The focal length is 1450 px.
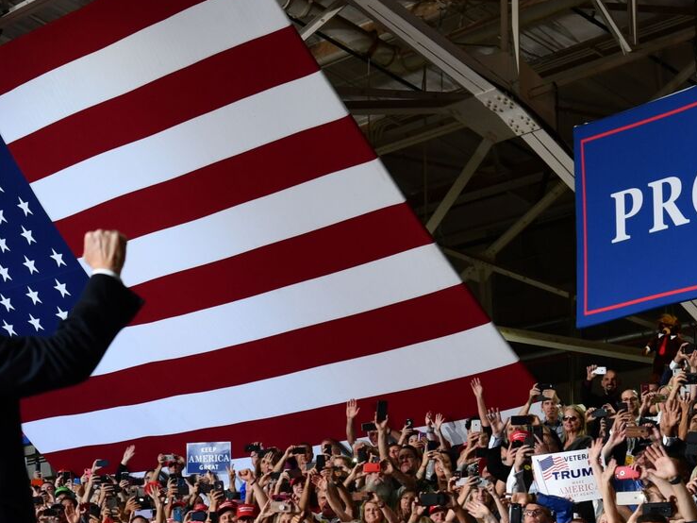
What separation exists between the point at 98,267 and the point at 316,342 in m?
8.03

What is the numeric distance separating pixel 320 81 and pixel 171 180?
4.84 feet

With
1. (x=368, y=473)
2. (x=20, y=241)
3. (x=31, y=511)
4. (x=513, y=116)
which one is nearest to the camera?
(x=31, y=511)

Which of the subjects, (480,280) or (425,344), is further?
(480,280)

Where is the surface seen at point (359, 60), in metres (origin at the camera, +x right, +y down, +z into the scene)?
(0.10, -1.85, 13.39)

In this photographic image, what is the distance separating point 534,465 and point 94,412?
6.10m

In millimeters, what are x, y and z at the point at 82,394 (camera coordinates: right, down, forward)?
(-2197, 1096, 11863)

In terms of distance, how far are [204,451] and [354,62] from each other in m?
4.57

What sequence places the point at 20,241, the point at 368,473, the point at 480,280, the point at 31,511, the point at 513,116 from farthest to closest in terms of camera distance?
the point at 480,280, the point at 20,241, the point at 513,116, the point at 368,473, the point at 31,511

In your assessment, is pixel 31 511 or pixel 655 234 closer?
pixel 31 511

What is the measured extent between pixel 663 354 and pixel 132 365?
4.25 meters

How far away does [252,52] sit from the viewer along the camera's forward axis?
370 inches

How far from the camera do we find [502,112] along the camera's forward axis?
960 centimetres

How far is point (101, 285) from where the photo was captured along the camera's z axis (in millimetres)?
2143

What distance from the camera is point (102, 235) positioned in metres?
2.20

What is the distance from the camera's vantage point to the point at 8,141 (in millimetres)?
10905

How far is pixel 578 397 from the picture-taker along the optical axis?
18409 mm

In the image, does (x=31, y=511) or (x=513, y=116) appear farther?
(x=513, y=116)

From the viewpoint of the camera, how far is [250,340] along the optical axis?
10474 millimetres

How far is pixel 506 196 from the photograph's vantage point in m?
17.0

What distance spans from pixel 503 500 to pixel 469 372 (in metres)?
3.02

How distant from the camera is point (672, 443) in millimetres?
6255

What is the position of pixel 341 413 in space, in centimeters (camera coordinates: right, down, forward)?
(-5, 109, 1037)
